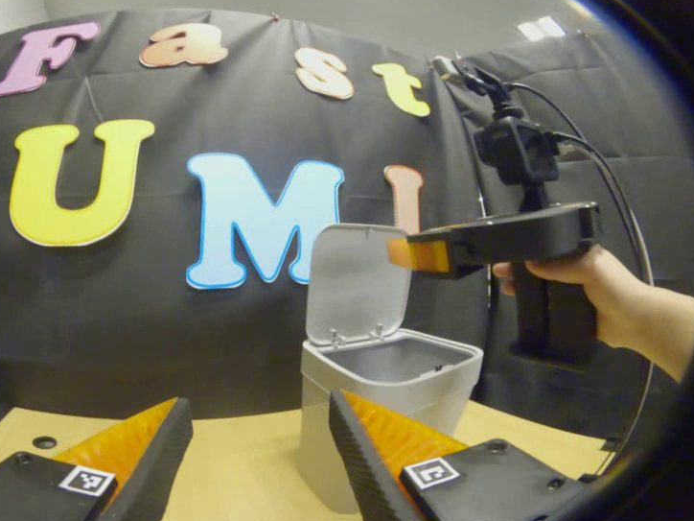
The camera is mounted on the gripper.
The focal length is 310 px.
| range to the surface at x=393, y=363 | 57.1 centimetres. |
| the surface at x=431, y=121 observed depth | 116.1 centimetres. |
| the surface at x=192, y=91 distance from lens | 64.7 centimetres. |
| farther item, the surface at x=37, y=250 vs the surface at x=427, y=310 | The surface at x=427, y=310. |
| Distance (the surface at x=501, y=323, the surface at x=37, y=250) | 146.9 centimetres. |
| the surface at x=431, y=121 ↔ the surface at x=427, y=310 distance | 85.7 centimetres. |
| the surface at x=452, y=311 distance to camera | 112.4 centimetres. |
